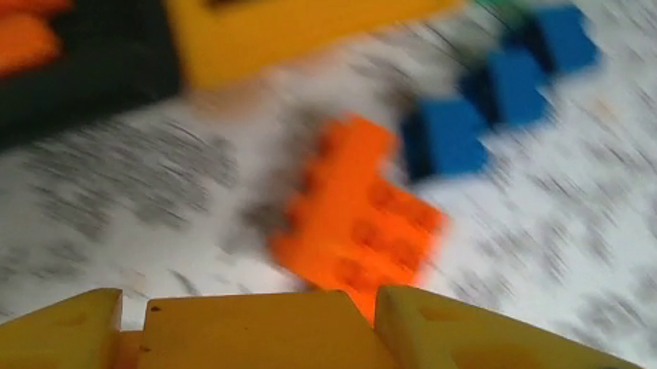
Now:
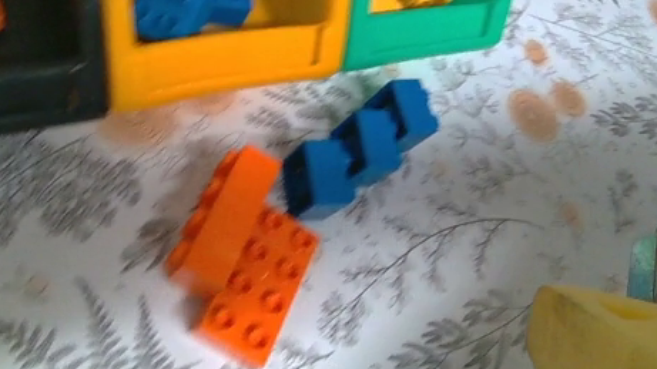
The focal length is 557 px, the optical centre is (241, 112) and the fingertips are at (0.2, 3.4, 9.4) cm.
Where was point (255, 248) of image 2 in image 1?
[368, 231]
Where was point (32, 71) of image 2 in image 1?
[97, 58]
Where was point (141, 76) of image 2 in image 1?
[218, 47]
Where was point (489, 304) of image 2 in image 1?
out of view
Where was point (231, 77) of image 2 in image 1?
[327, 29]
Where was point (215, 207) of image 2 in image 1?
[318, 190]
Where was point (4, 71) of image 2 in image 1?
[71, 61]
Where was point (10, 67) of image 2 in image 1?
[76, 55]
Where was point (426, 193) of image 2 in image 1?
[586, 140]
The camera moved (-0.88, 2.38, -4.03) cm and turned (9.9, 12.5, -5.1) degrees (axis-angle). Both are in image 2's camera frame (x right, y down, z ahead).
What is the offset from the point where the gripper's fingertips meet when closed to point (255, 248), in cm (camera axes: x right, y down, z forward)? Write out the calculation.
Match in image 1: (368, 231)
Lens distortion: small
Without the rotation = (368, 231) rotated by (-9.9, -12.5, 5.1) degrees = (232, 339)
Disparity in y = 339 − 248 = 91 px
Pixels from centre = 339 − 112 = 227 px
Depth = (focal length × move down − pixels from centre × move ahead) / disparity = (557 × 2.38 − 227 × (-4.03)) / 91 = (1325.66 − (-914.81)) / 91 = 2240.47 / 91 = 24.6 cm
Right of the camera = (x − centre x) × depth / focal length = (255 − 241) × 24.6 / 557 = 0.6 cm
Down from the camera = (y − centre y) × depth / focal length = (248 − 112) × 24.6 / 557 = 6.0 cm
Offset = (right, down, depth) − fingertips = (0.6, 6.0, 24.6) − (0.2, 3.4, 9.4) = (0.4, 2.6, 15.2) cm
Would the fingertips close on that exact spot? no
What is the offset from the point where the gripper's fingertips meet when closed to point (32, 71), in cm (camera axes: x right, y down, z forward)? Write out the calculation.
Match in image 1: (97, 58)
Lens distortion: small
Without the rotation = (97, 58) rotated by (-9.9, -12.5, 5.1) degrees = (-40, 135)
Disparity in x = -40 − 32 = -72 px
Pixels from centre = -40 − 241 = -281 px
Depth = (focal length × move right − pixels from centre × move ahead) / disparity = (557 × (-0.88) − (-281) × (-4.03)) / (-72) = (-490.16 − 1132.43) / (-72) = -1622.59 / (-72) = 22.5 cm
Right of the camera = (x − centre x) × depth / focal length = (32 − 241) × 22.5 / 557 = -8.4 cm
Down from the camera = (y − centre y) × depth / focal length = (71 − 112) × 22.5 / 557 = -1.7 cm
Offset = (right, down, depth) − fingertips = (-8.4, -1.7, 22.5) − (0.2, 3.4, 9.4) = (-8.6, -5.1, 13.1) cm
Would the fingertips close on that exact spot? no
